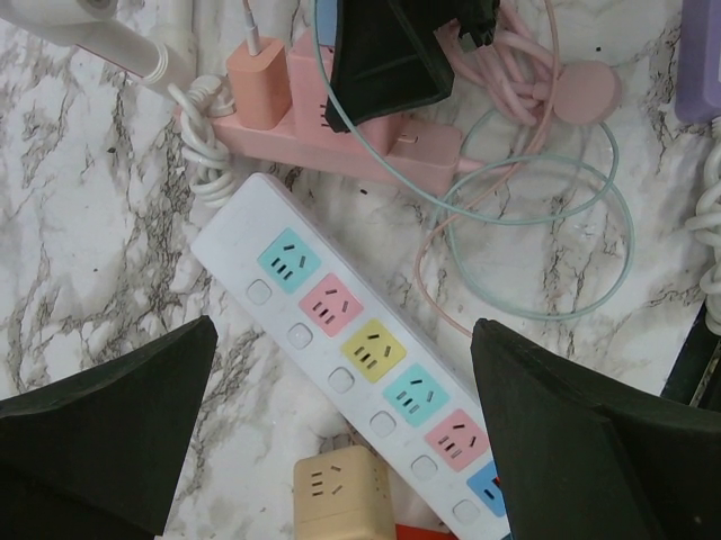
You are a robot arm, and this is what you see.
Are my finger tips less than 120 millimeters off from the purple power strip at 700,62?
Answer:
nope
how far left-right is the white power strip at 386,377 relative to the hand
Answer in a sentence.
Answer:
Relative to the jaws, the side-to-side position of the white power strip at 386,377 is 0.9 inches to the right.
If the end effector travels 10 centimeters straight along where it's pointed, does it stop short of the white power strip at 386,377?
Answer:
nope
